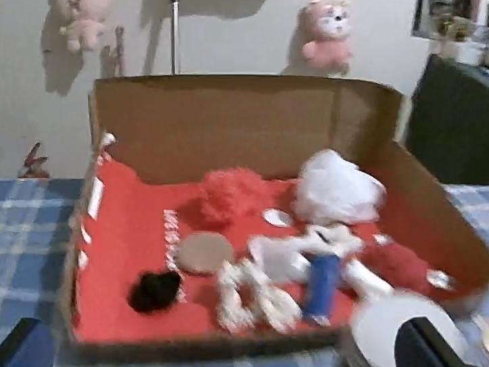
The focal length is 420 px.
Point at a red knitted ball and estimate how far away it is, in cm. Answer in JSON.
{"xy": [239, 192], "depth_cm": 42.4}
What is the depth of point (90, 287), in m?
0.32
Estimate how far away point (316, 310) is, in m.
0.34
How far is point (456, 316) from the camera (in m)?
0.33
